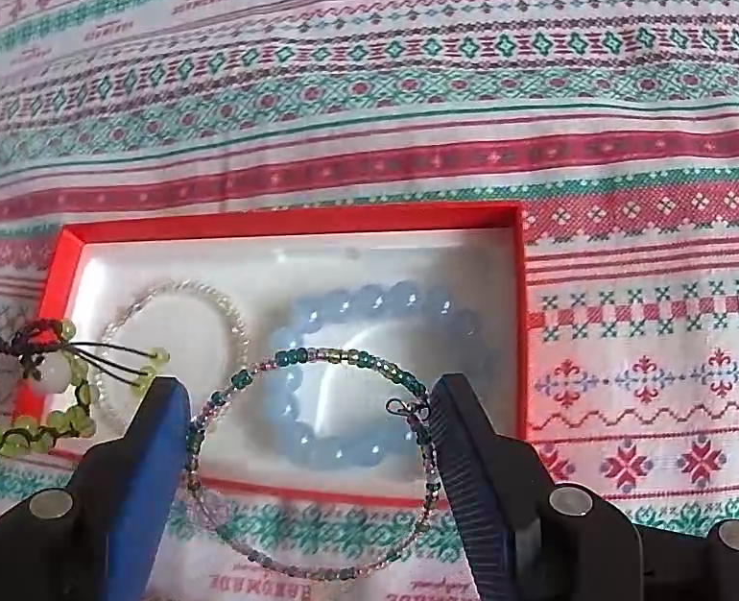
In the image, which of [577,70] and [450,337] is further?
[577,70]

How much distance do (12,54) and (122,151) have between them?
6.97 inches

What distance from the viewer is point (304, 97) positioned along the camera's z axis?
26.6 centimetres

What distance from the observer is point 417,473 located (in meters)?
0.181

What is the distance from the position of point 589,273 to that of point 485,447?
151 mm

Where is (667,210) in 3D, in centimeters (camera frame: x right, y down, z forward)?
(12.4, -3.4, 22.1)

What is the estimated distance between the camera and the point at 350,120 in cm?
25.9

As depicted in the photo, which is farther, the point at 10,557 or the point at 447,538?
the point at 447,538

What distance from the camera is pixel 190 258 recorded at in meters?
0.224

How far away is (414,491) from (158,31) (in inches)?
11.89

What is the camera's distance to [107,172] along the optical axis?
285 mm

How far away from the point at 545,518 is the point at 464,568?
140 mm

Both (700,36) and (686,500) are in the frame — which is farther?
(700,36)

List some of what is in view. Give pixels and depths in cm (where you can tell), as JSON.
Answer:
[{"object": "blue bead bracelet", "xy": [376, 308]}, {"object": "clear-bead bracelet", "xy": [212, 298]}, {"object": "red box", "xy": [290, 219], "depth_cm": 21.0}]

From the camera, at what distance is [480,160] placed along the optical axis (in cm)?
24.6

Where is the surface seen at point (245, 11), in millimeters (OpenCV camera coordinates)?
(-70, -168, 309)

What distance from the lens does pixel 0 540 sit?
6.6 centimetres

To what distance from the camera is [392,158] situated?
25.3 cm
